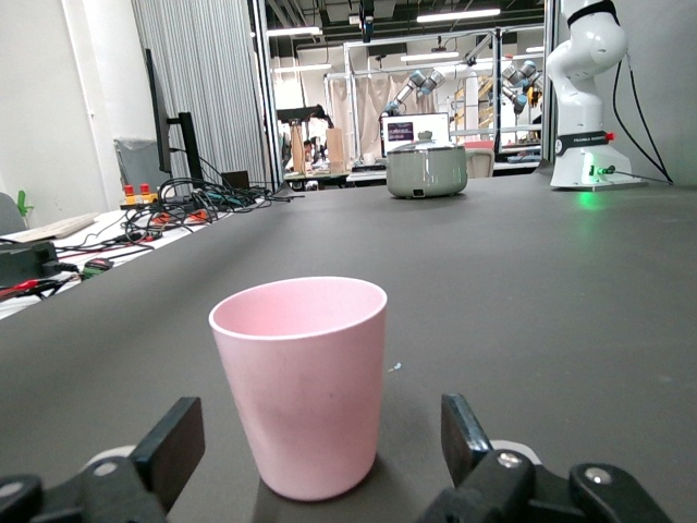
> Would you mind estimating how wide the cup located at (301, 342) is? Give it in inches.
2.5 in
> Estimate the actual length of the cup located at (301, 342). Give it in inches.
4.0 in
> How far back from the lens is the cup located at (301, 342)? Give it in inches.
5.9 in
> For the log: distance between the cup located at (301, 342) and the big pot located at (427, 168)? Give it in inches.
44.1 in
